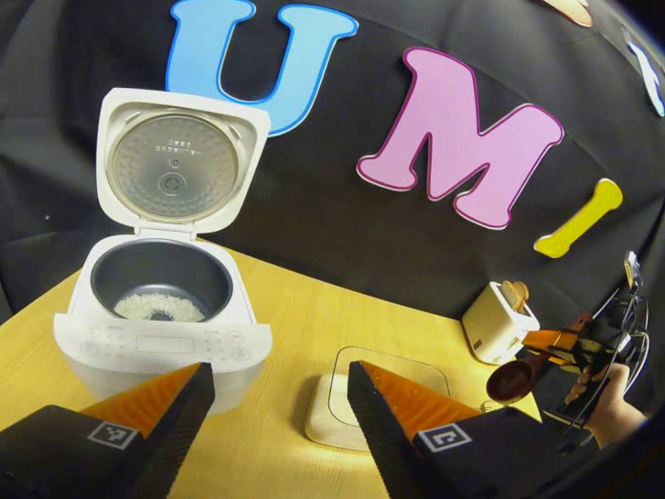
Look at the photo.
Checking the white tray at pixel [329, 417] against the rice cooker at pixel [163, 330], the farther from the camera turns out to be the white tray.
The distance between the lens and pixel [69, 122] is 408 millimetres.
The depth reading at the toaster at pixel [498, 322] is 638 millimetres.
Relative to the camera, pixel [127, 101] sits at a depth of 254 millimetres.
